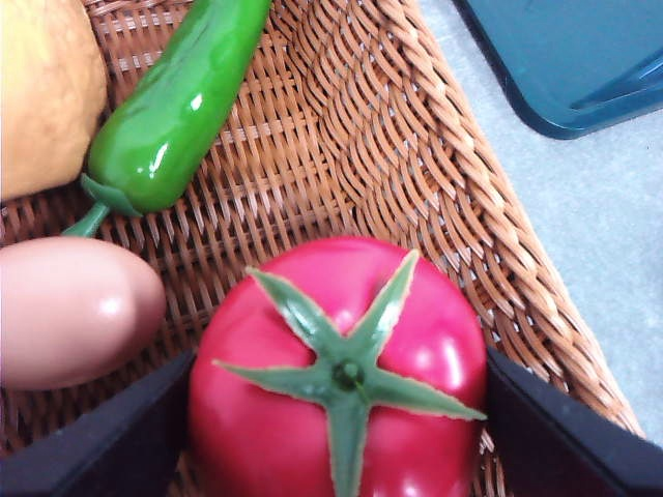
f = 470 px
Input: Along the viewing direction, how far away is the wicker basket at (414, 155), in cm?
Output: 16.2 cm
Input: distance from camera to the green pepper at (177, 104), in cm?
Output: 16.2 cm
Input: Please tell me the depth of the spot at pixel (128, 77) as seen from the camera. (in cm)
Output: 19.5 cm
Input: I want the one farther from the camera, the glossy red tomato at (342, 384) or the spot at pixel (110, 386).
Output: The spot at pixel (110, 386)
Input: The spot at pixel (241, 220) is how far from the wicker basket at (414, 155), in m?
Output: 0.072 m
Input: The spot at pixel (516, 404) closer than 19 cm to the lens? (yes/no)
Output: Yes
